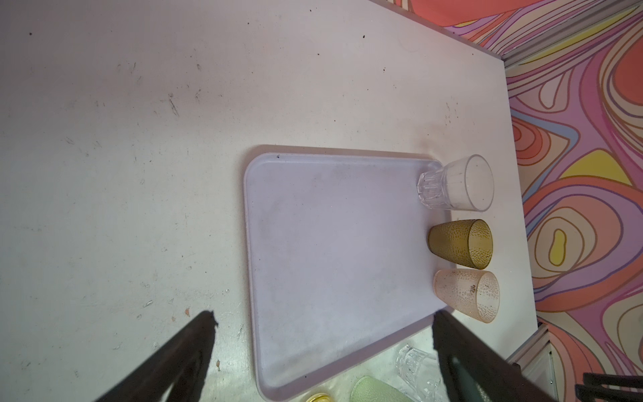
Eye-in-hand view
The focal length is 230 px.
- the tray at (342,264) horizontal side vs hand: right
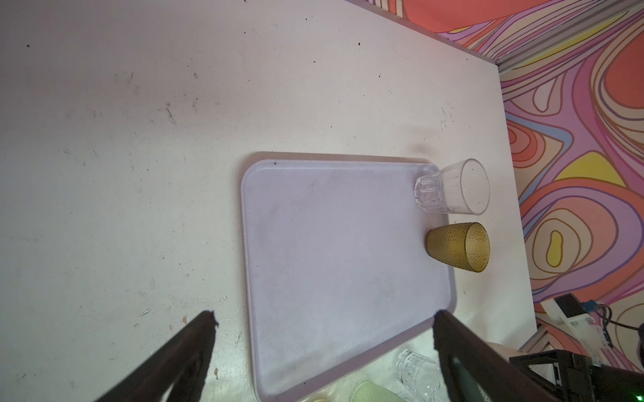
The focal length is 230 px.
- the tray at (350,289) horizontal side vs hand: right
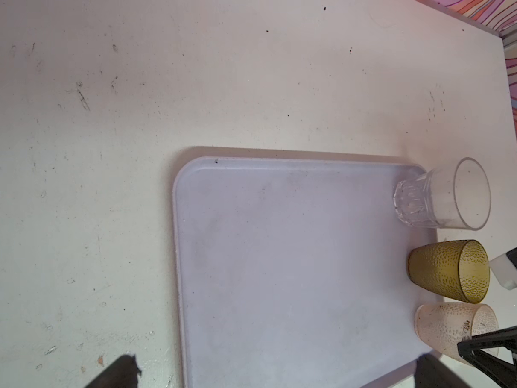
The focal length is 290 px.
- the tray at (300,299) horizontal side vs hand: right
